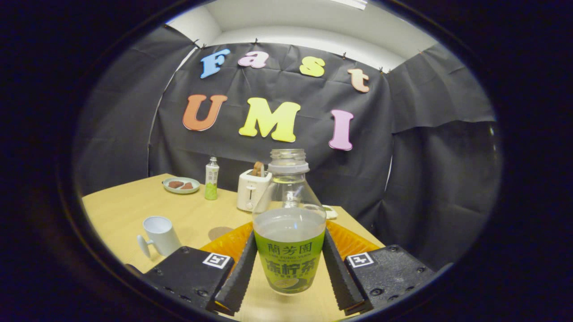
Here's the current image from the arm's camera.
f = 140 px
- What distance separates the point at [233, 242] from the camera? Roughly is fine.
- It's 9 cm away.
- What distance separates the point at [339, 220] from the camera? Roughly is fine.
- It's 57 cm away.
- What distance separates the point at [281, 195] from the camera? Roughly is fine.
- It's 10 cm away.
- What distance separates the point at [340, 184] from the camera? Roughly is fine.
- It's 87 cm away.
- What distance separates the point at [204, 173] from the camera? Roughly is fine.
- It's 78 cm away.
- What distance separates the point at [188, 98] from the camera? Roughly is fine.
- It's 75 cm away.
